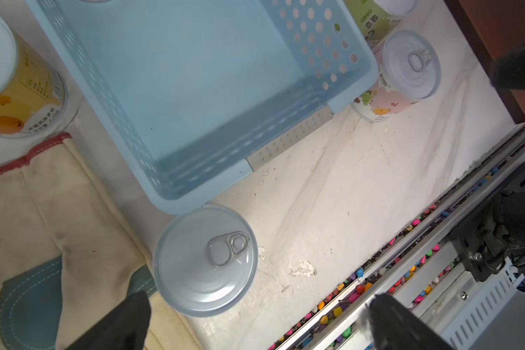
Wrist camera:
**Could you work out the full three-part move from my fingertips to the plain white lid at 396,5?
[1] 0.147 metres to the right, 0.130 metres up and 0.242 metres forward
[2] 0.147 metres to the left, 0.130 metres up and 0.242 metres forward
[3] 0.147 metres to the left, 0.130 metres down and 0.242 metres forward
[4] 0.147 metres to the right, 0.130 metres down and 0.242 metres forward**
1

**Robot hand: nearer to the pink can at 406,56 or to the light blue basket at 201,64?
[1] the light blue basket
[2] the pink can**
1

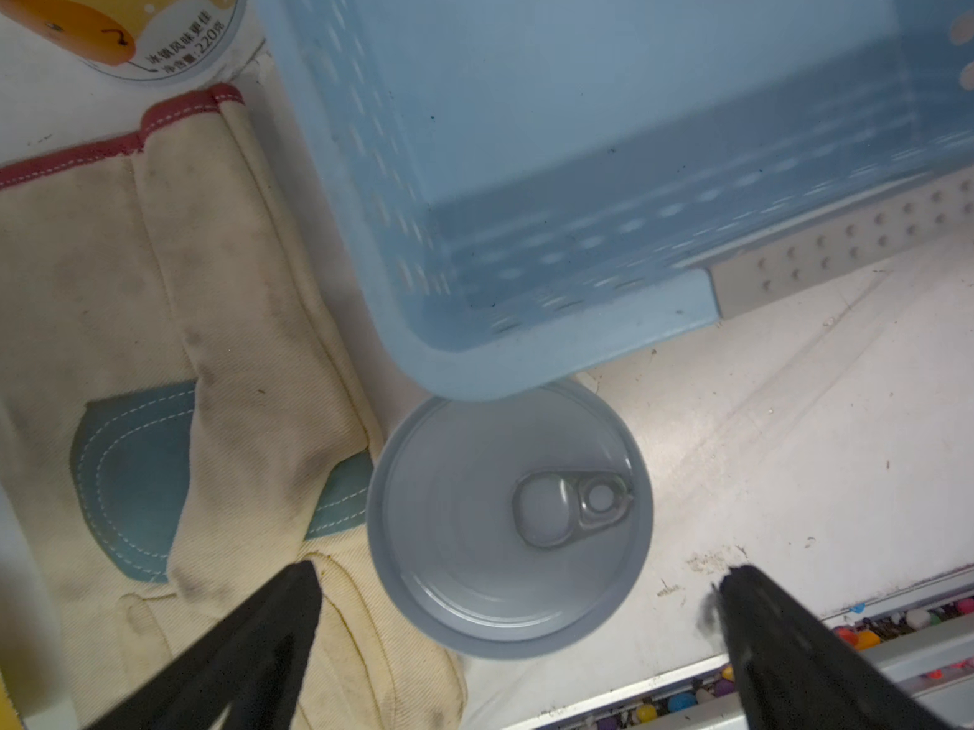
**Could you work out the full three-part move from my fingertips to the light blue basket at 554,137?
[1] 0.011 metres to the right, 0.084 metres down and 0.114 metres forward
[2] 0.011 metres to the right, 0.084 metres up and 0.114 metres forward**
2

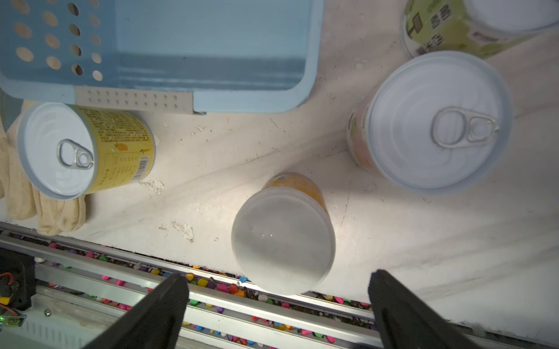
**Could you work out the full three-part move from my fingertips to the white lid at 282,235 (metres)?**
0.003 metres to the right, 0.001 metres up and 0.029 metres forward.

